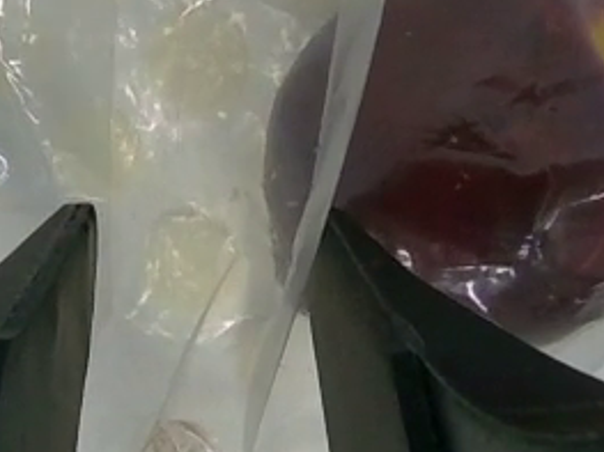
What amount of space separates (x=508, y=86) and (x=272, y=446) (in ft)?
0.501

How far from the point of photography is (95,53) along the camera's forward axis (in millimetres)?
241

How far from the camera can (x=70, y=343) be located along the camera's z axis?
12.3 centimetres

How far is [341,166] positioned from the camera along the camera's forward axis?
0.169 meters

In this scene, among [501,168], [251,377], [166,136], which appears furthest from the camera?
[251,377]

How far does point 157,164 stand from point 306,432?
90mm

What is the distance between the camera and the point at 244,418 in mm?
273

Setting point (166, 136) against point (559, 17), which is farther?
point (166, 136)

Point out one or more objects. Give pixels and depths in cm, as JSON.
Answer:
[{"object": "dark red apple", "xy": [499, 125], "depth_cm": 16.4}]

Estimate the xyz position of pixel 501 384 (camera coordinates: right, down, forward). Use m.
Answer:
(0.017, 0.013, 0.081)

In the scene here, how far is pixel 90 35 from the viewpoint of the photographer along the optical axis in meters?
0.240

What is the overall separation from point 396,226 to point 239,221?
0.093 metres

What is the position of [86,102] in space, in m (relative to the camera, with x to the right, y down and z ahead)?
(-0.061, -0.035, 0.247)

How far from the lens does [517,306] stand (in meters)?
0.165

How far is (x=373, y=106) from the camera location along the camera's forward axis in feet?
0.552

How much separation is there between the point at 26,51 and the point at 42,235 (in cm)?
13.5

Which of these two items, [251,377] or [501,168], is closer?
[501,168]

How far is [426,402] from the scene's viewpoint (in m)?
0.079
